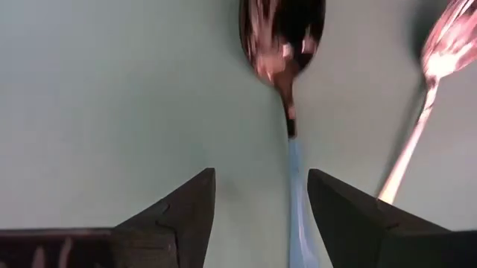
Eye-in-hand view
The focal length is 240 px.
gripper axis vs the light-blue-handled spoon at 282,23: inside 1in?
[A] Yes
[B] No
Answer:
B
